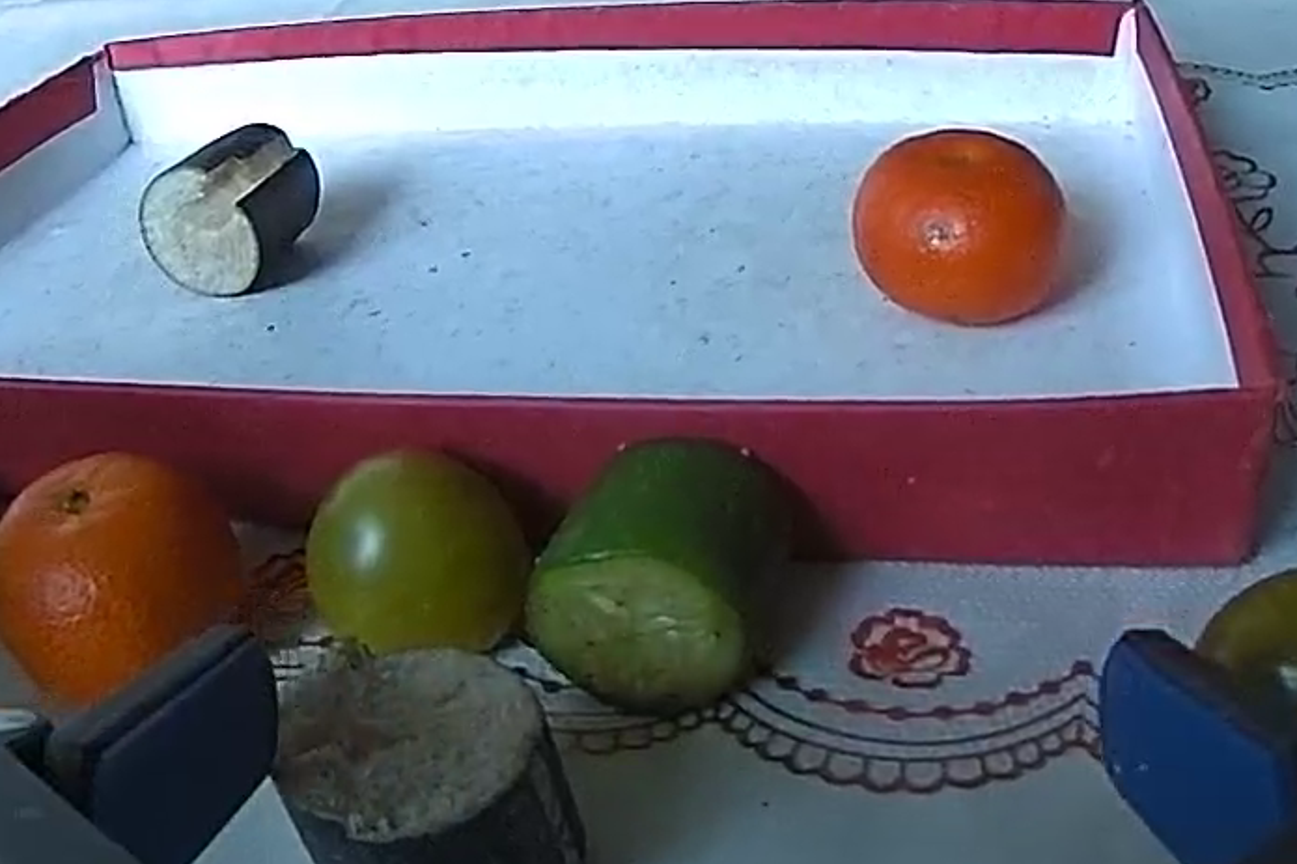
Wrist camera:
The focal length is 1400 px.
1. In the camera view, does sliding the tangerine located at (954, 226) toward the dark eggplant stub mean moving it left or right?
left
2. To have a horizontal scan of the image reach the tangerine located at (954, 226) only after the dark eggplant stub, should it begin at the right or left edge?
left
3. A puck slides from the green tomato located at (415, 551) horizontally toward the right border of the image. Will it go over the image's central vertical line?
yes
